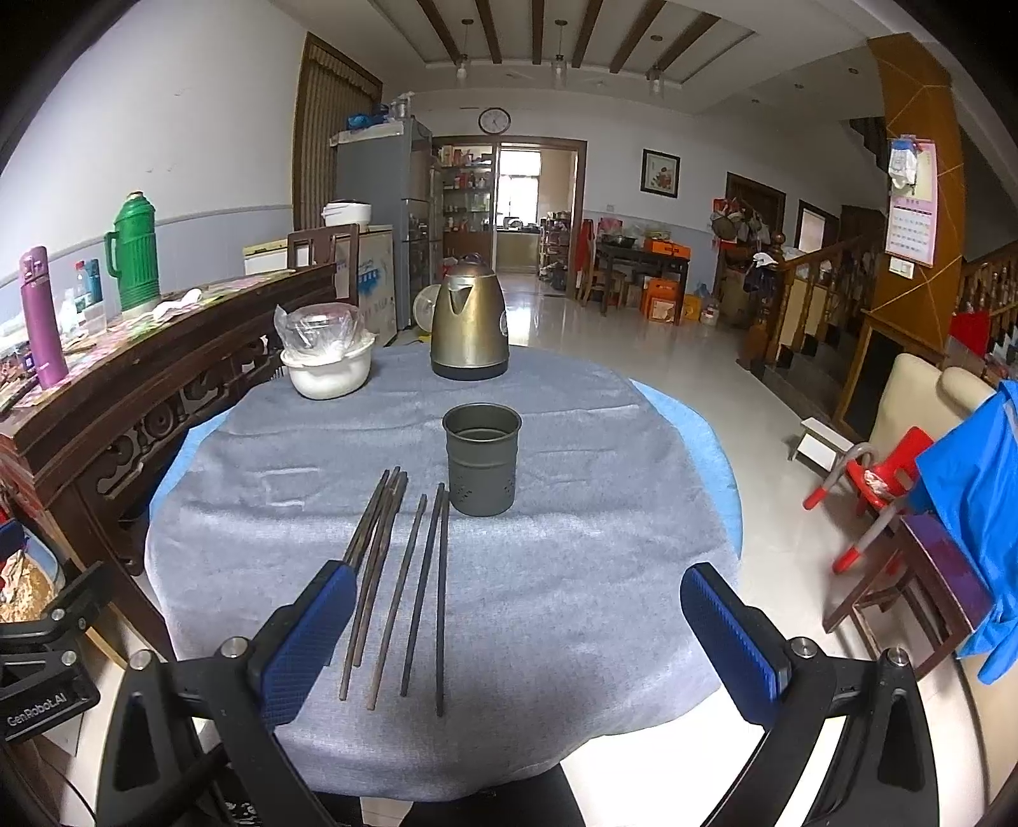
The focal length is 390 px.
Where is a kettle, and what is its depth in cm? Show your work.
Location: (468, 326)
Opposite edges: (432, 320), (506, 320)
Apparent size = 506 − 432 = 74 px
Actual size ≈ 13.8 cm
Distance from the camera = focal length × actual size ÷ apparent size = 390 × 13.8 ÷ 74 = 72.7 cm
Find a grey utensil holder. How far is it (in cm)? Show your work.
Location: (482, 486)
Opposite edges: (482, 403), (482, 516)
Apparent size = 516 − 403 = 113 px
Actual size ≈ 12.3 cm
Distance from the camera = focal length × actual size ÷ apparent size = 390 × 12.3 ÷ 113 = 42.5 cm
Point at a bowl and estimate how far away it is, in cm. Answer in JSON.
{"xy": [334, 380], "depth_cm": 62.8}
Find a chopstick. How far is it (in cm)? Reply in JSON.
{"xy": [404, 570], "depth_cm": 35.3}
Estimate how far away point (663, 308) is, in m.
3.850
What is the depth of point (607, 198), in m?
3.832
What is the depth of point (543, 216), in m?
4.319
